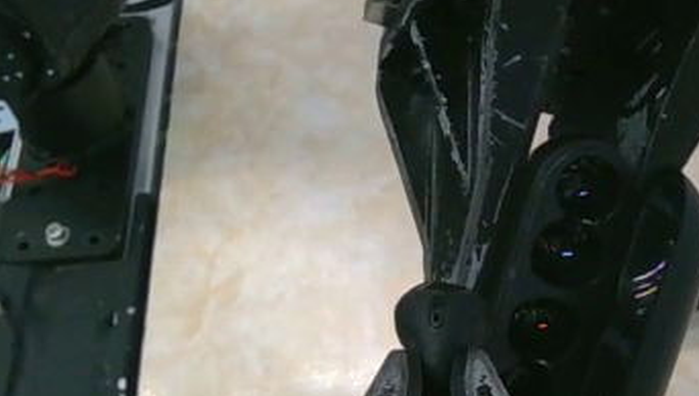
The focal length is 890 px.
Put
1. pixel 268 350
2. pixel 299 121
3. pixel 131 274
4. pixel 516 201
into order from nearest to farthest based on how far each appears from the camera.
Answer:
pixel 516 201 < pixel 268 350 < pixel 131 274 < pixel 299 121

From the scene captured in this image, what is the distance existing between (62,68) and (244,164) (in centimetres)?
12.3

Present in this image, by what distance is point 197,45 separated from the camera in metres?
0.635

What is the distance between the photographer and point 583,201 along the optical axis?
187mm

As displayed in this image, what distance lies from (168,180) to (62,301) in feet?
0.320

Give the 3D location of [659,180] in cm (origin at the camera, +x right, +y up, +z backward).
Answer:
(6.6, 0.4, -18.1)

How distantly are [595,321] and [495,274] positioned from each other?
0.024 metres

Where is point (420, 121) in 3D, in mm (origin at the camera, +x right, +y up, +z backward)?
(18, 19, -222)

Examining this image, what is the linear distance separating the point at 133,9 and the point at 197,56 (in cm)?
6.7

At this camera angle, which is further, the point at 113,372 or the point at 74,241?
the point at 74,241

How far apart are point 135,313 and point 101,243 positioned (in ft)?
0.159

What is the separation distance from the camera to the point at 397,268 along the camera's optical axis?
0.506 m

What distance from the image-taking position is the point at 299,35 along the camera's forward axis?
2.065 ft

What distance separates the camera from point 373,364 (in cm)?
47.1

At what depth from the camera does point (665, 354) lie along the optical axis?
172 mm

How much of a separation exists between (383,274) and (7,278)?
21.4cm

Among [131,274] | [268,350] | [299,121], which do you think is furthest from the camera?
[299,121]

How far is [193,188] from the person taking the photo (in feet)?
1.831

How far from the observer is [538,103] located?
18.6cm

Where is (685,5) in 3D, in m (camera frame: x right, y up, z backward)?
(0.075, 0.043, -0.191)

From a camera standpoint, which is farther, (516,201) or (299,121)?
(299,121)

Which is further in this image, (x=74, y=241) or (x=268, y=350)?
(x=74, y=241)

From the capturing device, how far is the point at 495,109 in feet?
0.607
